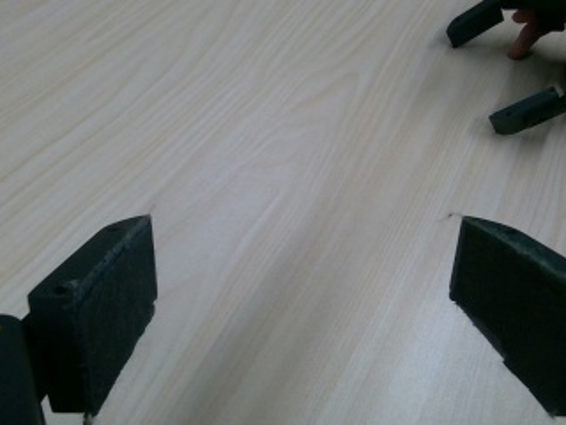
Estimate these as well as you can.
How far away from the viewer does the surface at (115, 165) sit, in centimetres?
It's about 23.6 centimetres away.
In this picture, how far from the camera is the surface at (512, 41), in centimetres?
About 34.2 centimetres.
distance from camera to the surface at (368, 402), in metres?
I'd estimate 0.187 metres.
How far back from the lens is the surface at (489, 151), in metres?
The camera is 0.275 metres from the surface at (489, 151).
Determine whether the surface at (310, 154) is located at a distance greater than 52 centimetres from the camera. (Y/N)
N
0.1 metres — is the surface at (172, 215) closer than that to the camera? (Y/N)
N
